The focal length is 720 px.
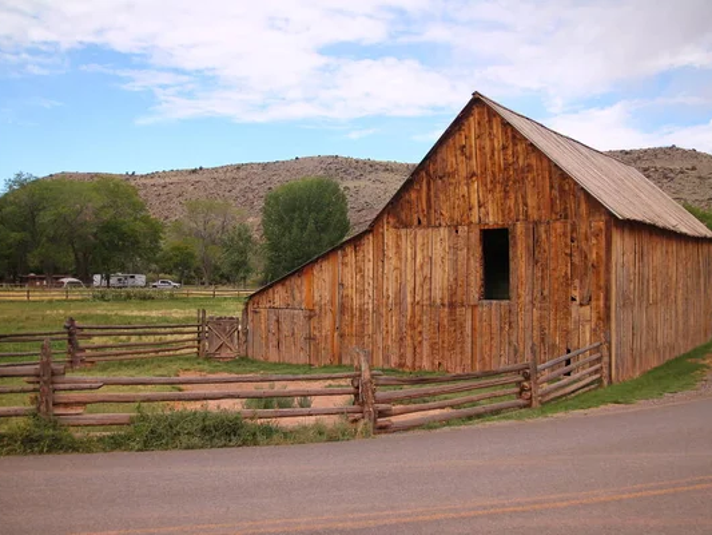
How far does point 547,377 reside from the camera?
538 inches

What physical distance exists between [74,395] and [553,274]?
448 inches

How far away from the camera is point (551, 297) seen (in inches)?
675

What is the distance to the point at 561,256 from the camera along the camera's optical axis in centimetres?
1703

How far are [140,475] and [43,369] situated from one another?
108 inches

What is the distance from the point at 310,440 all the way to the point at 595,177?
43.0 feet

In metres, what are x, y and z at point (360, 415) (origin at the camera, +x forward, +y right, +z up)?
(10.77, 0.06, -2.21)

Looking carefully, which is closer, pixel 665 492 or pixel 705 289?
pixel 665 492

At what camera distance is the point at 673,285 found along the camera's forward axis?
21.6 meters

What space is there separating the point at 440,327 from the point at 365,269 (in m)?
2.79

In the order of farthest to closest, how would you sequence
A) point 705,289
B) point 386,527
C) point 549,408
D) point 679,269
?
point 705,289, point 679,269, point 549,408, point 386,527

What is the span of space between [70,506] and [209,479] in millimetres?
1480

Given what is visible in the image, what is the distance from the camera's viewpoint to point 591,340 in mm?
16460

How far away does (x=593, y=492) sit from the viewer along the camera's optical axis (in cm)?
691

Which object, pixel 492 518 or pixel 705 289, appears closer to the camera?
pixel 492 518

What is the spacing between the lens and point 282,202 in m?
67.0

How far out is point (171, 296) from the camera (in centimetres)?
5419

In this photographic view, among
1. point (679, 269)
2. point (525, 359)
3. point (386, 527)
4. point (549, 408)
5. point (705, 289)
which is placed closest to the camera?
point (386, 527)

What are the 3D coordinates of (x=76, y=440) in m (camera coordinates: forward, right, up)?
(9.25, -3.56, -2.21)

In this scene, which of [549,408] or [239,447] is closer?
[239,447]

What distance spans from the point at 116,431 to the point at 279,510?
4.13m

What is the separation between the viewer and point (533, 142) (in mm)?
17341

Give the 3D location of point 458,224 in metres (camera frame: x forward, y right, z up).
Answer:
(18.79, 2.69, 1.14)
